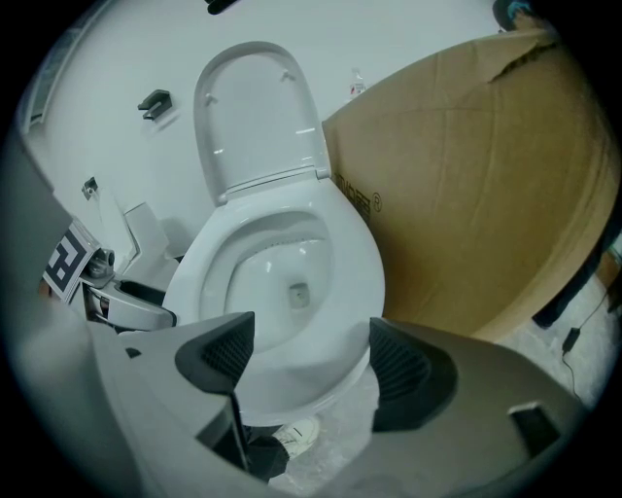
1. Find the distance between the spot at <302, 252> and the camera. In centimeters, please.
Roughly 45.5 cm.
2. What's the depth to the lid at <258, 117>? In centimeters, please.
Roughly 35.6 cm.
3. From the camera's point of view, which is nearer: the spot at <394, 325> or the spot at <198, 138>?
The spot at <394, 325>.
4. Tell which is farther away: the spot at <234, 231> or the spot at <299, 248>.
The spot at <299, 248>.
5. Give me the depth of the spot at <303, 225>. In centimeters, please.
Roughly 39.9 cm.
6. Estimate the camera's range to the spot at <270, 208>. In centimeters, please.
Roughly 35.5 cm.
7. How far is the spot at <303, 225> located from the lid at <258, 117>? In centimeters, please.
Roughly 37.9 cm.
